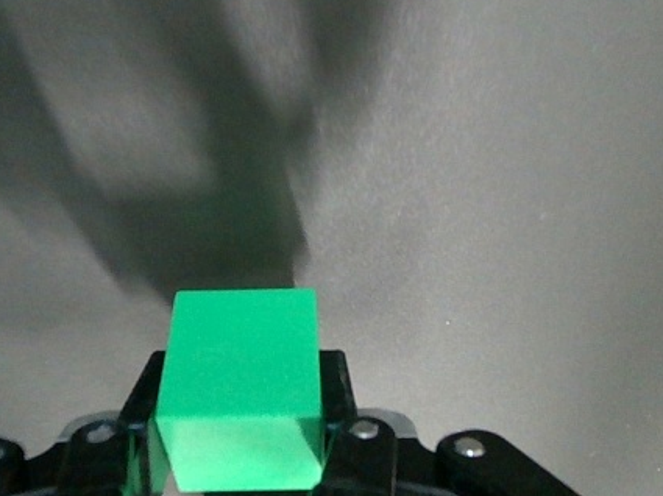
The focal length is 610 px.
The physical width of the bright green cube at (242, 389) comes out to 1.4 in.
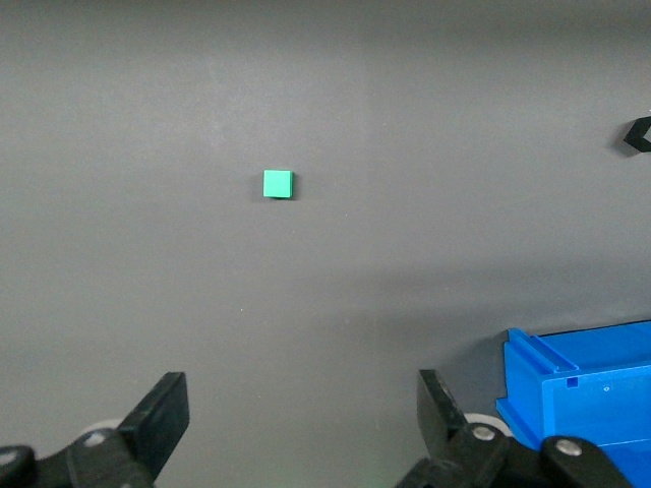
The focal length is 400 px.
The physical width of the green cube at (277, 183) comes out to 1.6 in.
